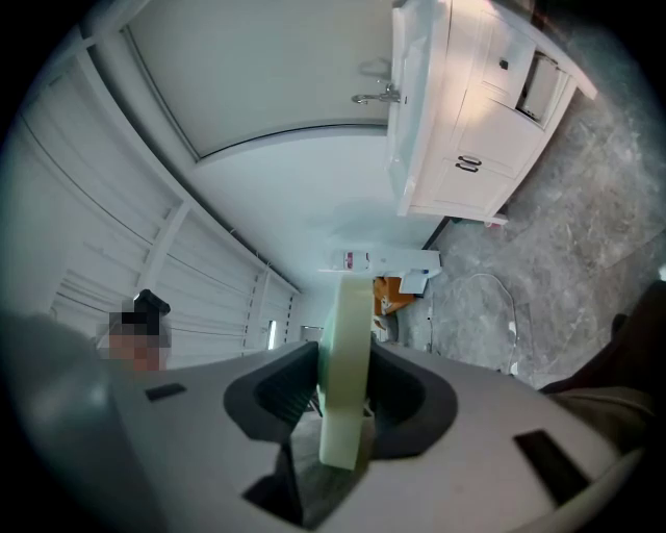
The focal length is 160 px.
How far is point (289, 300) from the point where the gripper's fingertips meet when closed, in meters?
4.689

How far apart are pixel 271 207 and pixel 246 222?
52.7 cm

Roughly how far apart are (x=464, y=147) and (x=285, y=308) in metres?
4.577

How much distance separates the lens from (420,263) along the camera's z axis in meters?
1.706

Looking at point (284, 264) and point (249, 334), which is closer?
point (249, 334)

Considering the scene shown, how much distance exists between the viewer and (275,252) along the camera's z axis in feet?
8.356

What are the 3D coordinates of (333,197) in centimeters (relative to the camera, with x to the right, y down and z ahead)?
(-4.6, -62.2, 138.2)

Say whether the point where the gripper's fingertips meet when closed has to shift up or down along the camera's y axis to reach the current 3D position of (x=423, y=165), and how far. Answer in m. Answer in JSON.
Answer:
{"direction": "up", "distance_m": 0.468}

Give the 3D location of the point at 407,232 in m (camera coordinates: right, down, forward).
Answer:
(0.826, -0.386, 1.783)

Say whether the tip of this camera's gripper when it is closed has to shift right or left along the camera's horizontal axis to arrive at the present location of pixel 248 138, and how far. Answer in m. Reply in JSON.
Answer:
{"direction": "left", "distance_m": 0.734}

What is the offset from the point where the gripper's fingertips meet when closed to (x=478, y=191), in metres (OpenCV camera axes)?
(0.715, -0.427, 0.492)

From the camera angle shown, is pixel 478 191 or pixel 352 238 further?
pixel 352 238

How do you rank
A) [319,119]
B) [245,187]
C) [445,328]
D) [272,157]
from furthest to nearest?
[445,328]
[245,187]
[272,157]
[319,119]

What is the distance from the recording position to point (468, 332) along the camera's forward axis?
107.0cm

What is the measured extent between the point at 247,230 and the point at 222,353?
183.9 cm

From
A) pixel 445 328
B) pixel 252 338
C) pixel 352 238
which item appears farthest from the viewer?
pixel 252 338

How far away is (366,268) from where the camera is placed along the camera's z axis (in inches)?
73.10

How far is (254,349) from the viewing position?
2385mm

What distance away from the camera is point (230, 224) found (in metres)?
1.841

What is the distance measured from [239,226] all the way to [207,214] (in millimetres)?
469

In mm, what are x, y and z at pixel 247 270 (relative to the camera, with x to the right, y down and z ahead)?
(-1595, 94, 2525)

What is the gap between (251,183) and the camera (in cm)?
124.3

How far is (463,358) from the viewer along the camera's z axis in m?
1.060

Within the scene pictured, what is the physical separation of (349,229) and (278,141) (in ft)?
3.825

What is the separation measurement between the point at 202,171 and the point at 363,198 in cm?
153.8

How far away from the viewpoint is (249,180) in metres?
1.209

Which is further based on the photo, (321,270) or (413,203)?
(321,270)
